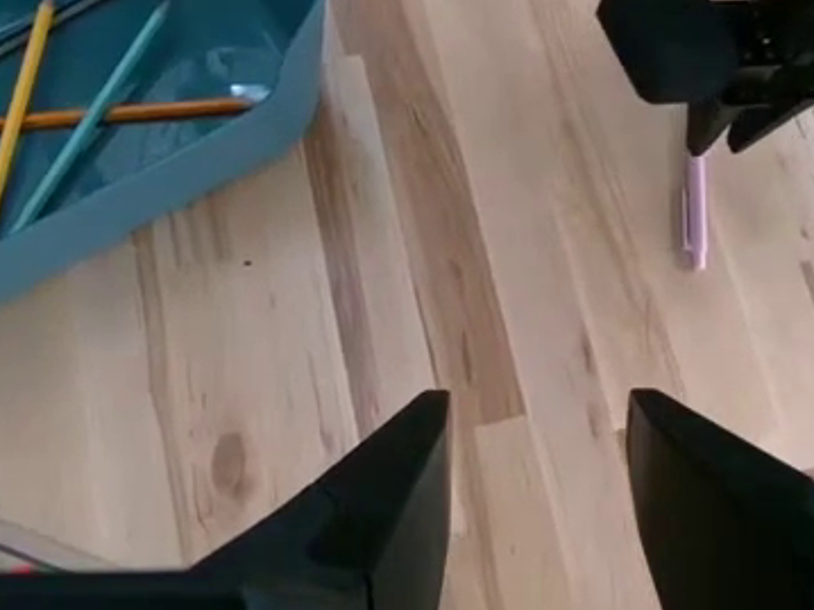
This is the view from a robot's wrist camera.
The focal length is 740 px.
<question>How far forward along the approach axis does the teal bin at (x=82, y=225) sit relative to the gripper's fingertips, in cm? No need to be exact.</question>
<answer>Still 22 cm.</answer>
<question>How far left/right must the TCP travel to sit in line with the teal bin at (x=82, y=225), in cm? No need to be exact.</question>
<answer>Best guess: 19 cm to the left.</answer>
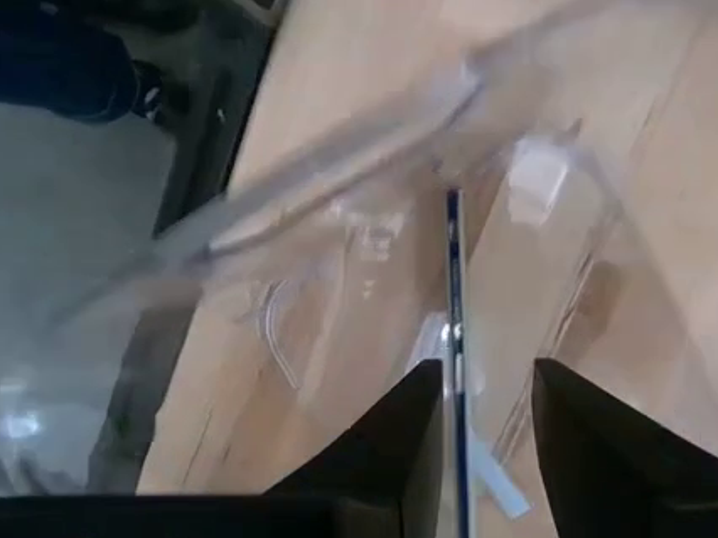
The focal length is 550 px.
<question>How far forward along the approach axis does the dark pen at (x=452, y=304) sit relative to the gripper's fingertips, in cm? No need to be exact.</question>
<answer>Still 10 cm.</answer>
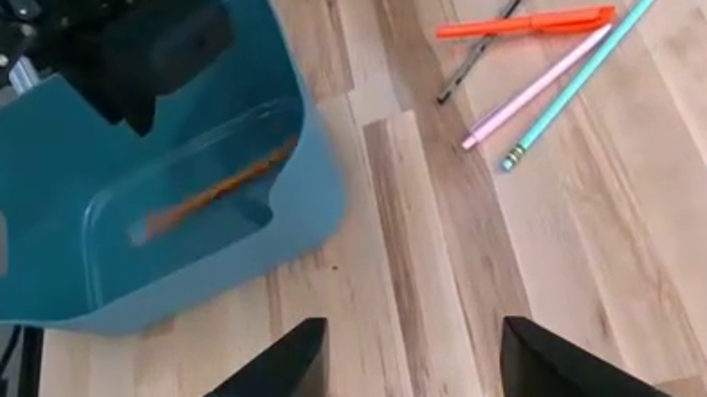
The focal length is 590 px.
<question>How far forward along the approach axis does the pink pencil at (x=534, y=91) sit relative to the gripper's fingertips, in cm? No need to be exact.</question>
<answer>Still 36 cm.</answer>
